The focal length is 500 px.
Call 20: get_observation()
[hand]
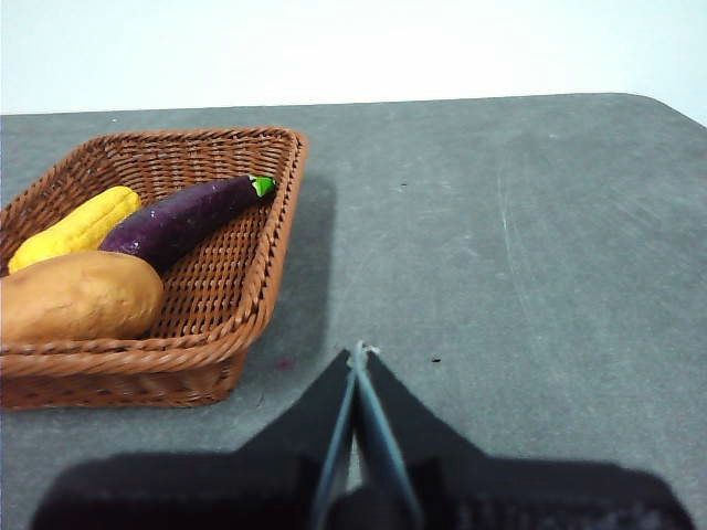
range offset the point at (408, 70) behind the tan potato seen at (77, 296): 44.4 cm
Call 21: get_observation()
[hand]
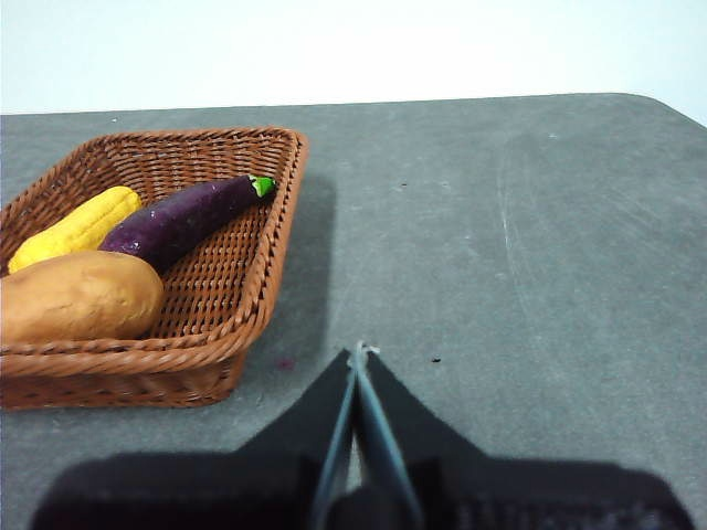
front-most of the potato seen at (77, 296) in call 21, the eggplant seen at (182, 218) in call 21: the potato
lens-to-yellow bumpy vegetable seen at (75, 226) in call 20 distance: 32.5 cm
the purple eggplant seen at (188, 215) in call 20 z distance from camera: 35.4 cm
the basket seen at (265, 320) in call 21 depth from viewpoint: 23.6 cm
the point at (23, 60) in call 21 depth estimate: 66.7 cm
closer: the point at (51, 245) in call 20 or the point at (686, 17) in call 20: the point at (51, 245) in call 20
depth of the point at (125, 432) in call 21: 25.6 cm
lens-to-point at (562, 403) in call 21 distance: 26.6 cm
